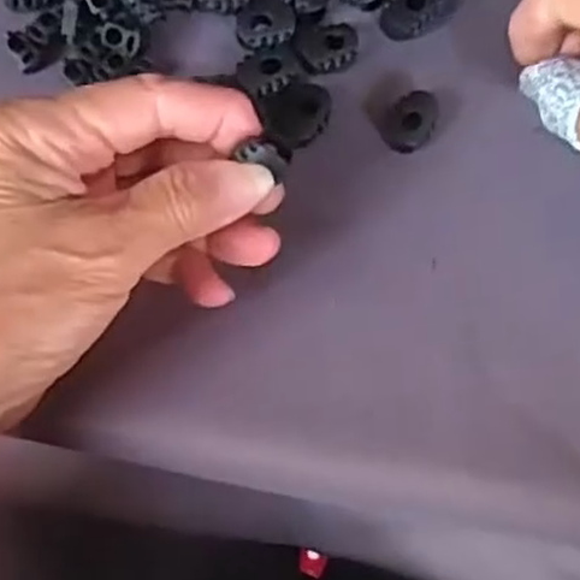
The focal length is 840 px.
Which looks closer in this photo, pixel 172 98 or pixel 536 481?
pixel 172 98

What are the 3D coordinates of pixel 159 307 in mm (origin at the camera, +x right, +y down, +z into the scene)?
(-45, 6, 291)

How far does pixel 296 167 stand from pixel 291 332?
0.06m

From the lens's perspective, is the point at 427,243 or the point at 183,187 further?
the point at 427,243

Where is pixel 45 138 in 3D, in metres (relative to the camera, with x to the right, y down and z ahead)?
(-0.067, -0.041, 0.232)

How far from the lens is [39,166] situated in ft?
0.76

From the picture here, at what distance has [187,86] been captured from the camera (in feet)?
0.81

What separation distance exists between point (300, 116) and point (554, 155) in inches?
3.65

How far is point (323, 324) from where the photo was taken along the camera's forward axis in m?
0.30

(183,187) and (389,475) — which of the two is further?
(389,475)

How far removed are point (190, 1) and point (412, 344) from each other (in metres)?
0.15

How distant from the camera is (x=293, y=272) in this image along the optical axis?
30.2 centimetres

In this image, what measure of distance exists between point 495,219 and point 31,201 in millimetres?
166

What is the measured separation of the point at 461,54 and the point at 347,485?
0.17 meters

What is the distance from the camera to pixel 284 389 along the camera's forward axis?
0.30 metres

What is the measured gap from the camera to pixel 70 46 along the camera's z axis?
30.6 centimetres

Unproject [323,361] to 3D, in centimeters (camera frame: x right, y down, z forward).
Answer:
(1.2, 2.6, 30.3)

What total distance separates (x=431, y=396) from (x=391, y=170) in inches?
3.29

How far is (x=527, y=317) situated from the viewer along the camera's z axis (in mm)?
306

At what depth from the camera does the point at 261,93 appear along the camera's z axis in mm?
309

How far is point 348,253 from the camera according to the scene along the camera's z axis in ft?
1.01
